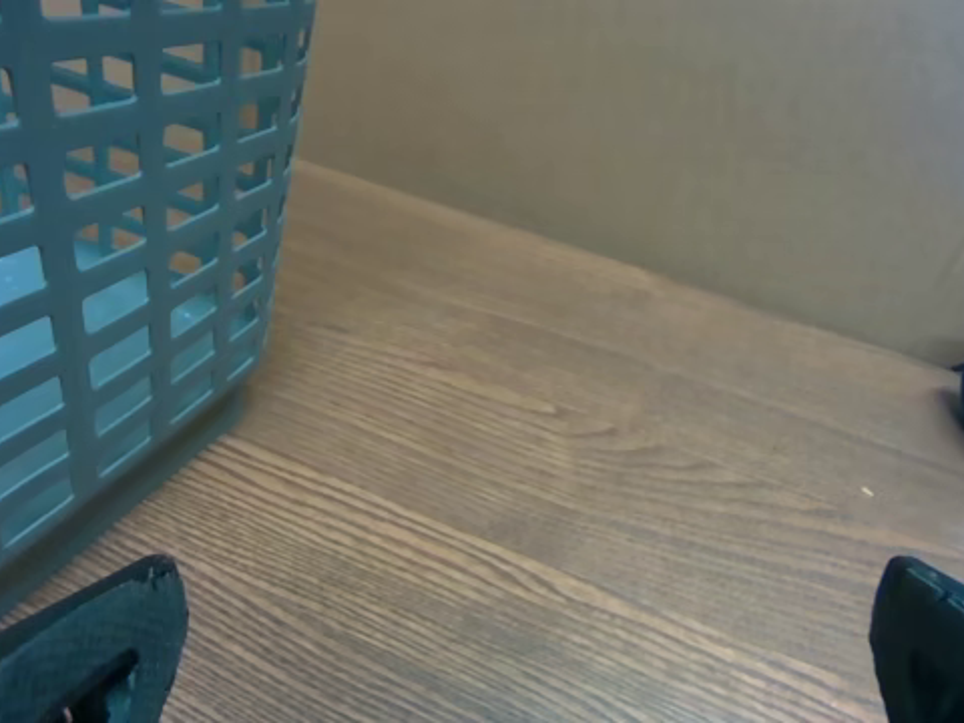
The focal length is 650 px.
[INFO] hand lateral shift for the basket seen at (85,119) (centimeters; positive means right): -11.5
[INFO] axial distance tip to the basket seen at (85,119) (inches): 4.4
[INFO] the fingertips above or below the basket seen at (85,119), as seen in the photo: below
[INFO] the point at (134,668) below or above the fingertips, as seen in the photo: below
